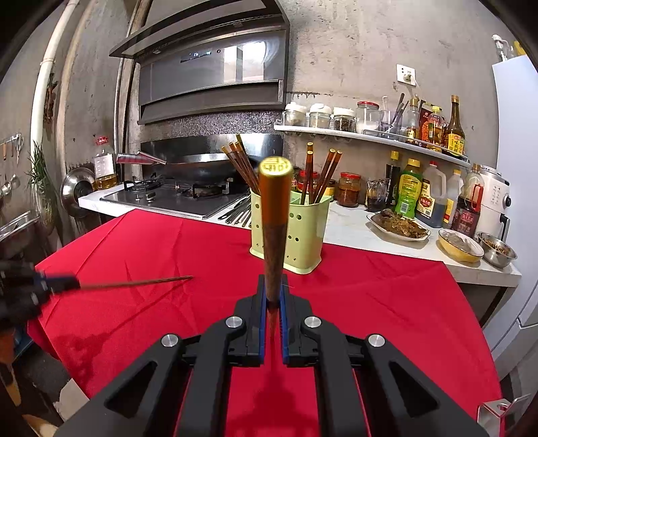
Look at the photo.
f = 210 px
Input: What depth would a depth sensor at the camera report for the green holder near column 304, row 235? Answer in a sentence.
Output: The image puts the green holder near column 304, row 235 at a depth of 349 mm.
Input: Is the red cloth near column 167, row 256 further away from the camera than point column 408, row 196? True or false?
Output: False.
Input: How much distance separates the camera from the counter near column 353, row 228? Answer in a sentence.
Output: The depth of the counter near column 353, row 228 is 595 mm.
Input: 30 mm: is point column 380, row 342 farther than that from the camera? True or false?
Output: True.
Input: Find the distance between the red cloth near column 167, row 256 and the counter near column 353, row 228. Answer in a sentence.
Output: The Euclidean distance from the red cloth near column 167, row 256 to the counter near column 353, row 228 measures 512 mm.
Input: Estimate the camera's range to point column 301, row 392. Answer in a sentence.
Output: Along the camera's viewing axis, point column 301, row 392 is 172 mm out.
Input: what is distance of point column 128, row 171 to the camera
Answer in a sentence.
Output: The camera is separated from point column 128, row 171 by 1197 mm.
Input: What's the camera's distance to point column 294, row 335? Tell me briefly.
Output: The camera depth at point column 294, row 335 is 67 mm.
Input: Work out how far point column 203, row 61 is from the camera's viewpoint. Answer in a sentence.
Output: From the viewpoint of this photo, point column 203, row 61 is 712 mm away.
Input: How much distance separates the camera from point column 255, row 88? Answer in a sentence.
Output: In camera coordinates, point column 255, row 88 has a depth of 745 mm.
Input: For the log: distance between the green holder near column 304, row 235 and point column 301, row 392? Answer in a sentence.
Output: The distance separating the green holder near column 304, row 235 and point column 301, row 392 is roughly 245 mm.
